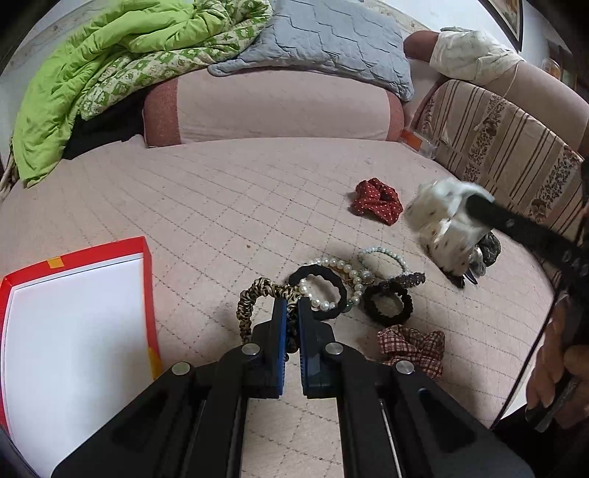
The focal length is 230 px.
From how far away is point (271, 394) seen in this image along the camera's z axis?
0.219 ft

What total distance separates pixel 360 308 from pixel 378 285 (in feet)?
0.111

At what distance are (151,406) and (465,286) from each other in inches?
14.22

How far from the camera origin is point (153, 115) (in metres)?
0.408

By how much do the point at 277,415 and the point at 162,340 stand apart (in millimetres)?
115

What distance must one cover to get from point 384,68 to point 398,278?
68.9 cm

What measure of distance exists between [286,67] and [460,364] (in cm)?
70.4

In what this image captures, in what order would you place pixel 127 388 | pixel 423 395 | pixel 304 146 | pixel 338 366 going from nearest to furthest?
1. pixel 423 395
2. pixel 338 366
3. pixel 127 388
4. pixel 304 146

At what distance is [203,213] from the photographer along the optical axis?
28.0 centimetres

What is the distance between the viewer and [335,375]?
0.069 metres

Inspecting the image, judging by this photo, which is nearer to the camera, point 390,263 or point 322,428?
point 322,428

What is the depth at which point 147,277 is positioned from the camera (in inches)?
7.12

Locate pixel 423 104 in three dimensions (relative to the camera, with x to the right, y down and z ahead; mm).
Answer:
(467, -508, 593)

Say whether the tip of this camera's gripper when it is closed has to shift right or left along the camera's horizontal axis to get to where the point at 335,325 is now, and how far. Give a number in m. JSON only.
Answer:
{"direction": "right", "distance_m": 0.040}

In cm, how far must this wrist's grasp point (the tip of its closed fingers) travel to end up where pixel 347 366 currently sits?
6.5

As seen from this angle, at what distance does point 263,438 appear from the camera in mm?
120

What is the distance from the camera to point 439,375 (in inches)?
5.65

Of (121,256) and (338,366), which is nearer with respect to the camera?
(338,366)

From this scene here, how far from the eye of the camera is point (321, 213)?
1.041ft

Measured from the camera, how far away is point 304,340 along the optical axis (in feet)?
0.278

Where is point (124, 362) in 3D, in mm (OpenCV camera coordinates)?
(-142, 99, 133)

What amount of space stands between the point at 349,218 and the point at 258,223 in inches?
5.15

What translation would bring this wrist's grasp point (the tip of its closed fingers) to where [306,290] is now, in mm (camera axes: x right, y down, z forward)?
(14, 9, 89)

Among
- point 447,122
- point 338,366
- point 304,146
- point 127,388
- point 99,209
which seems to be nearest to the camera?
point 338,366

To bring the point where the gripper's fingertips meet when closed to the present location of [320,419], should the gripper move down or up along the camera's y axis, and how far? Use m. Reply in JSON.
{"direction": "down", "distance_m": 0.099}

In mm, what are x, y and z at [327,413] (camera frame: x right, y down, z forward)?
(27, 131, 140)
